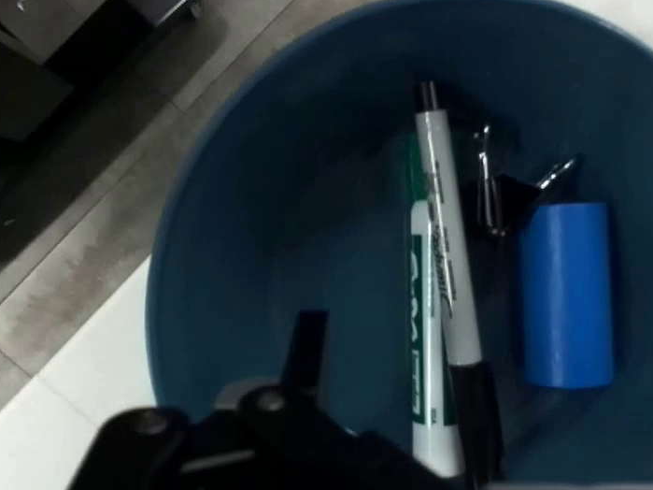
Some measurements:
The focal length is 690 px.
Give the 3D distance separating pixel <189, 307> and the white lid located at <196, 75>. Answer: not in view
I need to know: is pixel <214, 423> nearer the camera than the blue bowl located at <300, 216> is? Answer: yes
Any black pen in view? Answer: yes
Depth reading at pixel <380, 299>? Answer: 0.23 metres
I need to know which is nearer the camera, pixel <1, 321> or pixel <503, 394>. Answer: pixel <503, 394>
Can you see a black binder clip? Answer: yes
